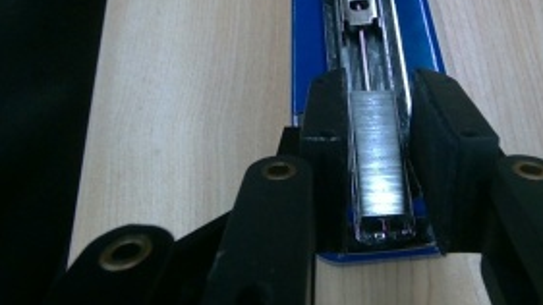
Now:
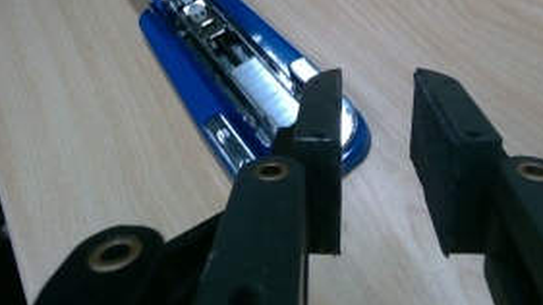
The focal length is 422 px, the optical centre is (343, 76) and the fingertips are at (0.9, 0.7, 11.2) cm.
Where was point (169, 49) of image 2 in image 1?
out of view
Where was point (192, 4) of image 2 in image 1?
out of view
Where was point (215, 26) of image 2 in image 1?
[365, 7]
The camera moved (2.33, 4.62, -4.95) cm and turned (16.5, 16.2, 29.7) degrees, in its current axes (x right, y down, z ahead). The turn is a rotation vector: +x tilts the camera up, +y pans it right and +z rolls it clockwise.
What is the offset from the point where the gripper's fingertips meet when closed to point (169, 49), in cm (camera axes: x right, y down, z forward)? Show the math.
Same point in image 1: out of view, so can't triangulate
Estimated depth: about 20.3 cm
Right of the camera = (x - centre x) * depth / focal length = (169 - 343) * 20.3 / 422 = -8.4 cm
Down from the camera = (y - centre y) * depth / focal length = (49 - 76) * 20.3 / 422 = -1.3 cm
Offset = (right, down, depth) - fingertips = (-8.4, -1.3, 20.3) - (0.9, 0.7, 11.2) = (-9.3, -2.0, 9.1) cm
Between the fingers? no
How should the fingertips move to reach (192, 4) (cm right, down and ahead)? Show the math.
Same point in image 1: out of view, so can't triangulate
Estimated depth: about 19.0 cm
Right of the camera = (x - centre x) * depth / focal length = (192 - 343) * 19.0 / 422 = -6.8 cm
Down from the camera = (y - centre y) * depth / focal length = (4 - 76) * 19.0 / 422 = -3.2 cm
Offset = (right, down, depth) - fingertips = (-6.8, -3.2, 19.0) - (0.9, 0.7, 11.2) = (-7.7, -3.9, 7.8) cm
Between the fingers? no
